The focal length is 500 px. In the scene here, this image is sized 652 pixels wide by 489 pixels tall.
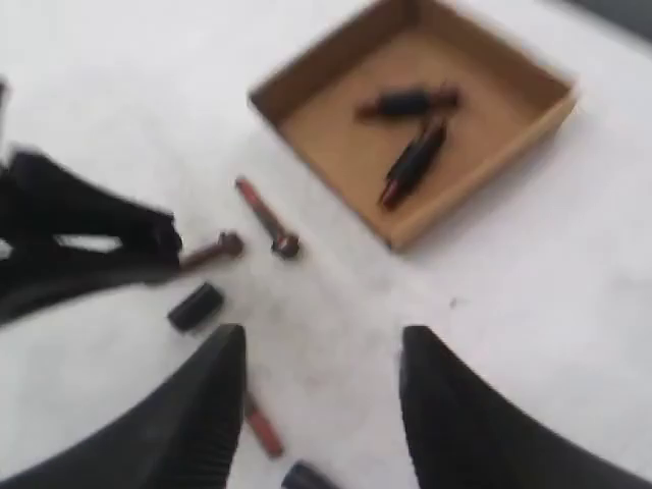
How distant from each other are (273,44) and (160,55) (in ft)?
0.332

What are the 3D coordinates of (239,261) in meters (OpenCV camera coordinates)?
(-0.060, 0.027, 0.343)

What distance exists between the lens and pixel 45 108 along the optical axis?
43.5 centimetres

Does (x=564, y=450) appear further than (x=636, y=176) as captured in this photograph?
No

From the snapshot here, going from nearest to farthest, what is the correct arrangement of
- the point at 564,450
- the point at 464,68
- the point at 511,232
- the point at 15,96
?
the point at 564,450
the point at 511,232
the point at 464,68
the point at 15,96

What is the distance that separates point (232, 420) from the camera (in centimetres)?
10.4

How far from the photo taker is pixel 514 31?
0.381 m

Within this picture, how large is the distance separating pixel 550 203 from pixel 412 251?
0.304ft

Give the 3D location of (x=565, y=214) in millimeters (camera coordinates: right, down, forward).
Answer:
(150, -5, 315)

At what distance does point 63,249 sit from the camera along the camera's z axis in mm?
194

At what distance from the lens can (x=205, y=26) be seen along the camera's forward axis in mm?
442

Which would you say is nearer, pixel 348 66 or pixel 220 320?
pixel 220 320

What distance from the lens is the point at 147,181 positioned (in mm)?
385

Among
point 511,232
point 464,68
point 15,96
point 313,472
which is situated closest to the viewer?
point 313,472

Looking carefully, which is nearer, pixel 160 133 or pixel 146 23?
pixel 160 133

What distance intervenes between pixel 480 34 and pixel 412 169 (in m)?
0.107

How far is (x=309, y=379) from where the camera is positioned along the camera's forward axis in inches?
11.95

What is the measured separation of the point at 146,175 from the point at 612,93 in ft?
1.121

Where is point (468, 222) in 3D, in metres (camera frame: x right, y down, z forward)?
(0.092, 0.000, 0.325)

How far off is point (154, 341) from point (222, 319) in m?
0.048

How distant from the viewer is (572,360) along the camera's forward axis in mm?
280

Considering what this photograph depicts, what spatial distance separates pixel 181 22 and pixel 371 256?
28.2 cm

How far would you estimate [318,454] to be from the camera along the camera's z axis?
0.939ft
